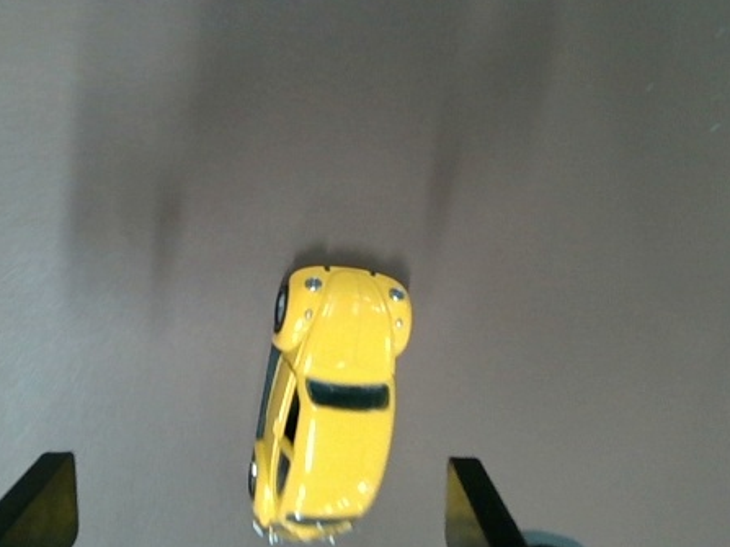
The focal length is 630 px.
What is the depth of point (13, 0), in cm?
19.8
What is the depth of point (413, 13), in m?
0.224
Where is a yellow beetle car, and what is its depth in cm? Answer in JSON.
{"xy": [340, 319], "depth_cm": 21.5}
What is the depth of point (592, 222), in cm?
25.8
